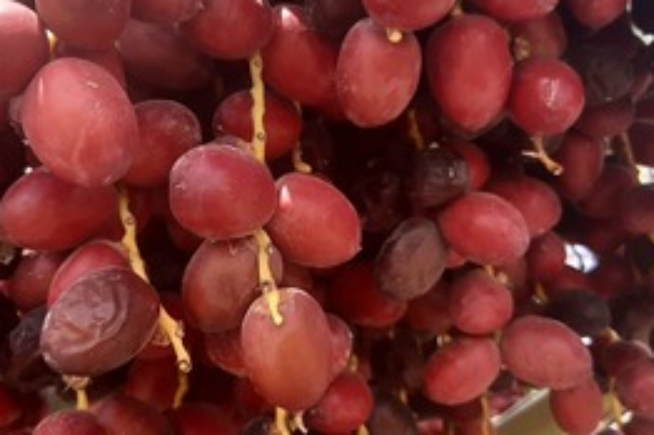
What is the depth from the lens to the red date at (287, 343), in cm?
23.5
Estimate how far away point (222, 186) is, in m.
0.218
